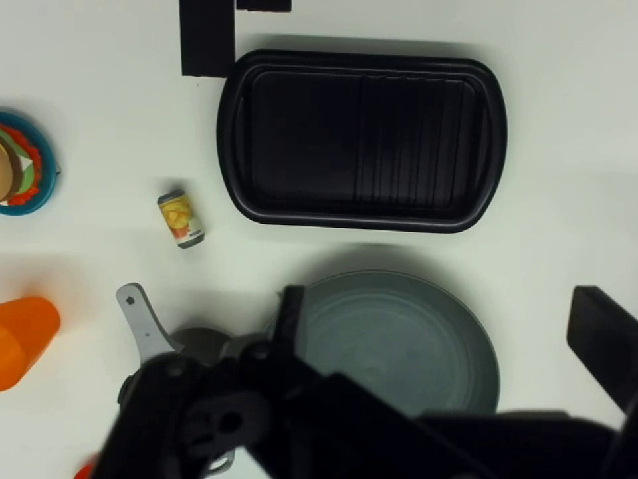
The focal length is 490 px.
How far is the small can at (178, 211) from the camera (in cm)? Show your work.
Real size ≈ 5.6 cm
Endpoints: (169, 191), (194, 245)
Size in pixels = √((194 - 169)² + (245 - 191)²) = 60 px
Depth = focal length × real size / size in pixels = 490 × 5.6 / 60 = 45.7 cm
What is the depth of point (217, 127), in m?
0.43
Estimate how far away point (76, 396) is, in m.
0.55
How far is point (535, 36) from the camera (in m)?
0.43
